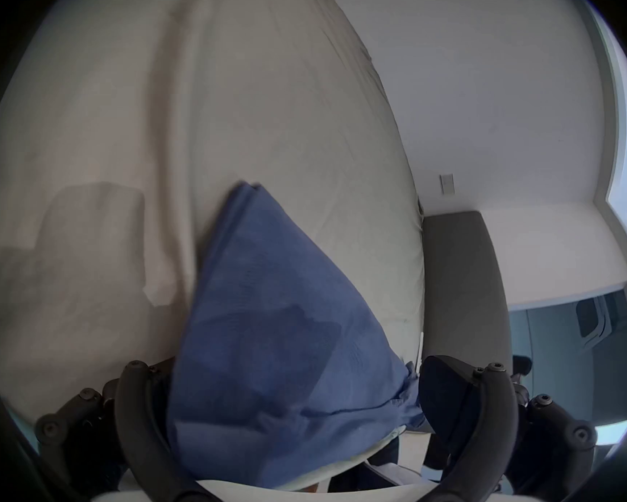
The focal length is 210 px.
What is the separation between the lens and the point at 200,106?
9.7cm

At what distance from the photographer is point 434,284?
1087mm

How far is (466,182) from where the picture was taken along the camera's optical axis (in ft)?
3.90

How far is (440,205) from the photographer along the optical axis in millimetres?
1419

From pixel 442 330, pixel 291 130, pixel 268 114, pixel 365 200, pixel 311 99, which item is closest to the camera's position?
pixel 268 114

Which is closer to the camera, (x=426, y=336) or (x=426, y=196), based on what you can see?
(x=426, y=336)

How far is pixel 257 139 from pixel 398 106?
4.327 ft

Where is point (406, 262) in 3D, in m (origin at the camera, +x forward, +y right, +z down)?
(0.645, 0.311, 0.038)

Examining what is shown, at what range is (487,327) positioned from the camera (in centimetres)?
75.3

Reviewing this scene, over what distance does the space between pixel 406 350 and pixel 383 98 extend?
1.09 m

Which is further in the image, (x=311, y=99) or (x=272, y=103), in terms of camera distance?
(x=311, y=99)

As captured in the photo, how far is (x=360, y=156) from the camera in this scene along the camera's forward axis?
1.114ft

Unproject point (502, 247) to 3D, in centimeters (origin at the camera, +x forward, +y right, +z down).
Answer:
(102.2, 129.0, -3.9)

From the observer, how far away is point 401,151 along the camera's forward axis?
918 millimetres

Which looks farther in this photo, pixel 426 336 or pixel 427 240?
pixel 427 240

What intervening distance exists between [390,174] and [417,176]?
98.5 cm

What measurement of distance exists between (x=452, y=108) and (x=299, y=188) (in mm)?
1368

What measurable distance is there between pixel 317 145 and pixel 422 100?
1.24 m

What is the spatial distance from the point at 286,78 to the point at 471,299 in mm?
1240

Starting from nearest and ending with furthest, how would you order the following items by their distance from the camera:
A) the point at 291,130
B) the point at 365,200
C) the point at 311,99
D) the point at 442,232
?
the point at 291,130
the point at 311,99
the point at 365,200
the point at 442,232

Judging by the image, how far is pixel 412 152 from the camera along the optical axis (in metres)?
1.21

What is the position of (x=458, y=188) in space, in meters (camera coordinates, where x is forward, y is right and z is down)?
(1.254, 1.078, -0.480)

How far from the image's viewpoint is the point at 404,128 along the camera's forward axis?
1.10 metres
